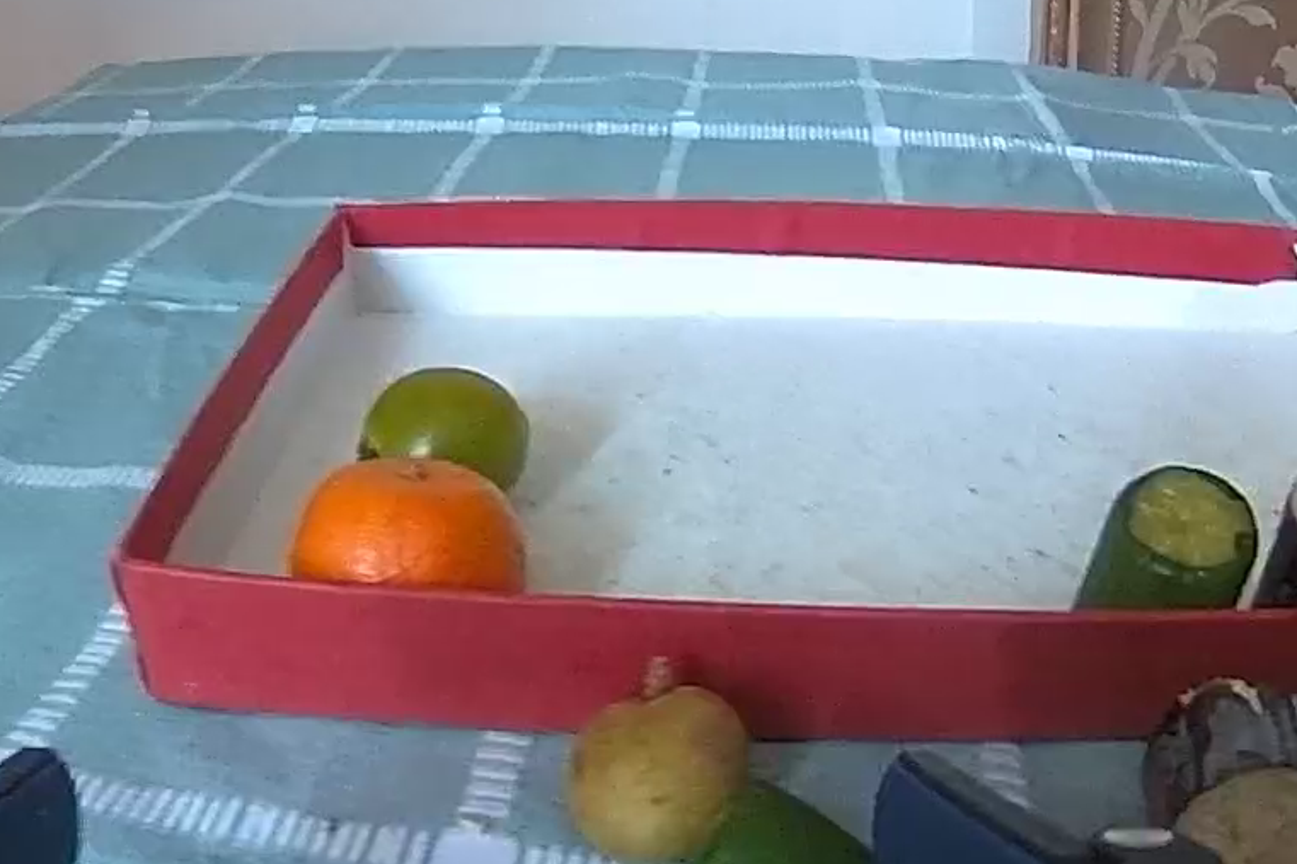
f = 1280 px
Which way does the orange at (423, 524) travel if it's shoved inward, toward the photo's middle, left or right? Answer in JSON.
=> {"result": "right"}
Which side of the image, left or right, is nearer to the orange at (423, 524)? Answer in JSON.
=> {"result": "left"}
